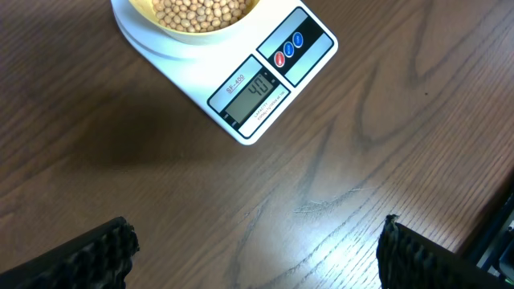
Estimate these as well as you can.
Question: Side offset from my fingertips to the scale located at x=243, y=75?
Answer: left by 15 millimeters

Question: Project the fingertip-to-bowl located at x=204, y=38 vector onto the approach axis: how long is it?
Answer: 167 millimeters

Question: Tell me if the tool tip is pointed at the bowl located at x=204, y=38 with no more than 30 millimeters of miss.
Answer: nope

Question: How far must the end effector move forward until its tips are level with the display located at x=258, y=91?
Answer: 189 millimeters

